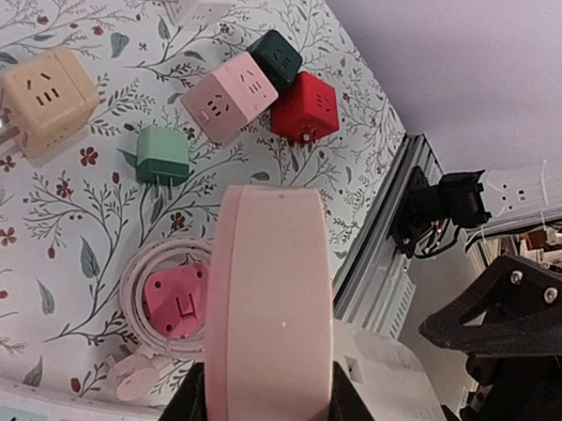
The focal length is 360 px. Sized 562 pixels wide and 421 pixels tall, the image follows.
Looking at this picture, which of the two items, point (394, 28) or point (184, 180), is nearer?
point (184, 180)

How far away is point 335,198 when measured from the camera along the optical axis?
478mm

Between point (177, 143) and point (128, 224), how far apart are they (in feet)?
0.262

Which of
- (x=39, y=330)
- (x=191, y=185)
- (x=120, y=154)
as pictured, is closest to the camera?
(x=39, y=330)

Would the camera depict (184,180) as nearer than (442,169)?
Yes

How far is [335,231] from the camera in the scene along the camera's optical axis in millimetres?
463

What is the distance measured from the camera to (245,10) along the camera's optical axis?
441mm

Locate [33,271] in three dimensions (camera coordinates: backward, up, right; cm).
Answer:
(-21.9, -4.7, -17.7)

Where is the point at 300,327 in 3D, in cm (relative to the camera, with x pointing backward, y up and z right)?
(-7.6, -2.5, 0.4)

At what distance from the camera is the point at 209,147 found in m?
0.354

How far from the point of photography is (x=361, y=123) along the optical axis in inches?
22.50

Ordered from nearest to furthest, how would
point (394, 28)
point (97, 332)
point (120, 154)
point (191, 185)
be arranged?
point (97, 332)
point (120, 154)
point (191, 185)
point (394, 28)

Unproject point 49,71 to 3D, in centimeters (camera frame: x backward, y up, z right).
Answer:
(-20.0, 9.3, -15.6)

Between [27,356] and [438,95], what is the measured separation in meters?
0.775

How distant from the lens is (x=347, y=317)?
0.444 m

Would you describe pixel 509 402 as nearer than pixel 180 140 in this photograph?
Yes

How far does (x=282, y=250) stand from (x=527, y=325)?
0.332 feet

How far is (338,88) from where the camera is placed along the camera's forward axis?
55.2 centimetres

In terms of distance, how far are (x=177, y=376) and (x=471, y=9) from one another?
2.323 feet

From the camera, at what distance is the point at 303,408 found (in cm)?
7.2

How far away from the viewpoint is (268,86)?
13.52 inches

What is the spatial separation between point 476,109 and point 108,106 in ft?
2.249

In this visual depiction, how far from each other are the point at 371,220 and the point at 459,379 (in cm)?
44.7
